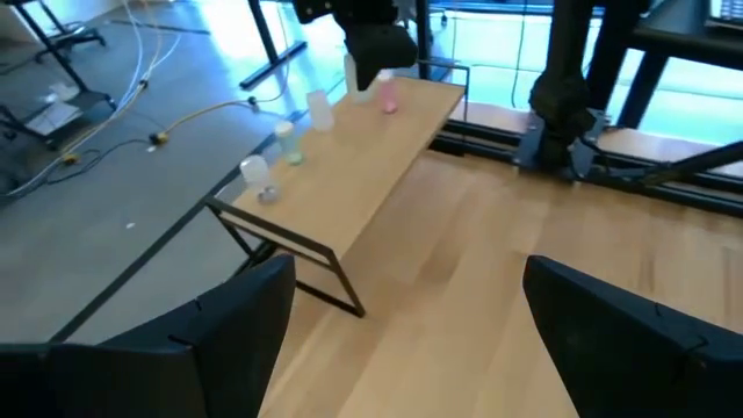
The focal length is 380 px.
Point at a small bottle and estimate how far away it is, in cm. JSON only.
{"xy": [287, 138], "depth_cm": 52.8}
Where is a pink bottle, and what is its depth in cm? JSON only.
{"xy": [388, 94], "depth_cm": 61.7}
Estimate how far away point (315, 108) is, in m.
0.578
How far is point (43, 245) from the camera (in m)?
2.003
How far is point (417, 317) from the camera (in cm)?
52.7
